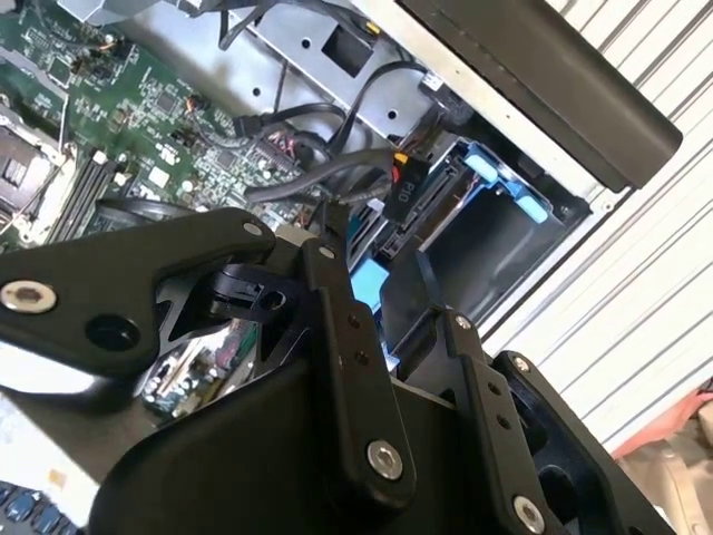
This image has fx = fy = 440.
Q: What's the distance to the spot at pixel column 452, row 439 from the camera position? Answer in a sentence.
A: Along the camera's viewing axis, the spot at pixel column 452, row 439 is 8.4 centimeters out.
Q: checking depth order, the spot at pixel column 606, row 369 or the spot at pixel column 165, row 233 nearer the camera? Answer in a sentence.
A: Of the two, the spot at pixel column 606, row 369 and the spot at pixel column 165, row 233, the one nearest the camera is the spot at pixel column 165, row 233.
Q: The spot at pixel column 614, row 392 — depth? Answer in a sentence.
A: The depth at the spot at pixel column 614, row 392 is 42.2 centimeters.
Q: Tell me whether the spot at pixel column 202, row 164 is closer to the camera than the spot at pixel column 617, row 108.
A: No.
